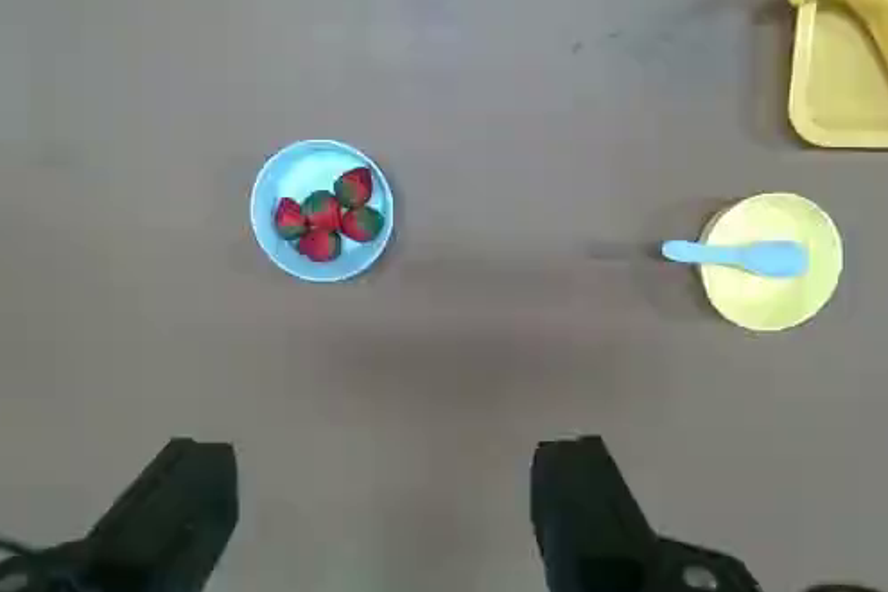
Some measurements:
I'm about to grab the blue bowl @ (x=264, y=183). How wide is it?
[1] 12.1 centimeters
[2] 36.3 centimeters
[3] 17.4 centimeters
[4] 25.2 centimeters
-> 1
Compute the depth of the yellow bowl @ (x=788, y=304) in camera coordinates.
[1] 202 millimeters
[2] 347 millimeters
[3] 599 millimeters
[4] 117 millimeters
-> 3
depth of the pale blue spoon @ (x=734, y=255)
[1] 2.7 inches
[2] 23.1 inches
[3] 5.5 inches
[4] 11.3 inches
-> 2
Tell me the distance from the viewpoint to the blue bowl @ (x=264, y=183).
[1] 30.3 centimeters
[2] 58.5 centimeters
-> 2
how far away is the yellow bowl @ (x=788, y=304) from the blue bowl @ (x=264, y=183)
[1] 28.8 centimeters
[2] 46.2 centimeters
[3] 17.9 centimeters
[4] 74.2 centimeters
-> 2
